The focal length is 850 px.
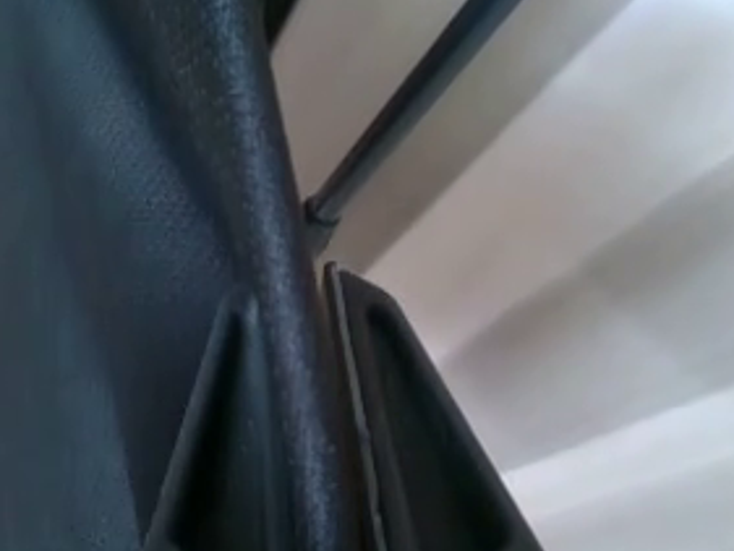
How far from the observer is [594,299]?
0.63m

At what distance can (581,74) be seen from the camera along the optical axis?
54.4cm

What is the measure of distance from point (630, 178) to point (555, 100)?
0.225 feet

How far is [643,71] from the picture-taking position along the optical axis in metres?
0.51

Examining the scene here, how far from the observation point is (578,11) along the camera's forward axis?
525 millimetres

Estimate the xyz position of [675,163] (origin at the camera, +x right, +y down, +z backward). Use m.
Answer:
(0.176, -0.064, -0.527)

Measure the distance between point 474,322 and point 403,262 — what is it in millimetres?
80

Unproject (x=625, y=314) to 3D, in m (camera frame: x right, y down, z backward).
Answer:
(0.175, 0.028, -0.612)

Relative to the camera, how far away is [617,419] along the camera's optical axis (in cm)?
66.0

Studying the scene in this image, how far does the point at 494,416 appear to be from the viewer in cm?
77.8

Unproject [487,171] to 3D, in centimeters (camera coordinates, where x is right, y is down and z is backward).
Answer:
(8.3, -7.5, -63.8)

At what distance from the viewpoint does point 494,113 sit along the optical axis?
0.61 meters

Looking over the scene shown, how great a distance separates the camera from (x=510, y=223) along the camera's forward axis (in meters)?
0.65

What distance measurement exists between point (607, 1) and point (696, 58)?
60mm

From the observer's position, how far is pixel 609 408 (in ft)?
2.18

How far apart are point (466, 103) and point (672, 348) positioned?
0.22 metres
